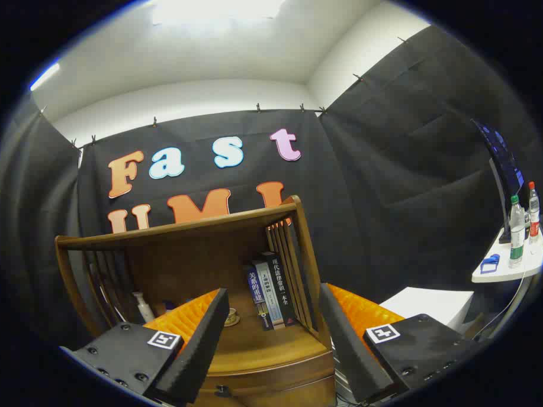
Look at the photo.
What's the depth to the point at 218,201, in metres? Reply in plain English.
1.089m.

Hey, which is nearer the camera, the point at 421,249 or the point at 222,233? Reply in plain English.
The point at 222,233 is closer.

What's the depth of the point at 367,91 in this frame, in metres? Reply in plain English.
Its depth is about 0.986m.

Please tell me whether the point at 325,144 or the point at 400,236 is farther from the camera. Reply in plain English.
The point at 325,144 lies farther out.

